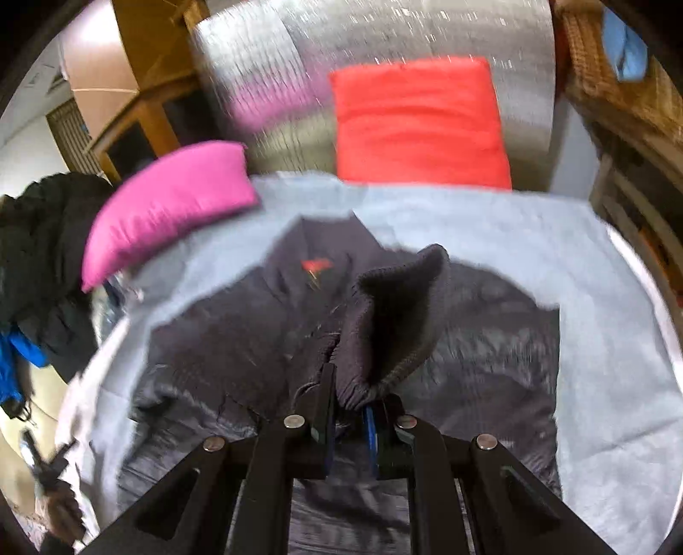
[request] How far is the spot at 249,492 from where the picture was taken?
[reply] Roughly 4.7 centimeters.
[request] How far do you reckon the spot at 156,453 is from the dark padded jacket at 240,342?
[reply] Roughly 16.8 centimeters.
[request] Point to the magenta pillow, then give the depth in cm.
[reply] 171,204, 33.5 centimeters
[request] At what distance from the camera does the spot at 481,276 appear?
[reply] Roughly 26.1 centimeters.
[request] Is a red cushion in the frame? Return a boolean.
[reply] True
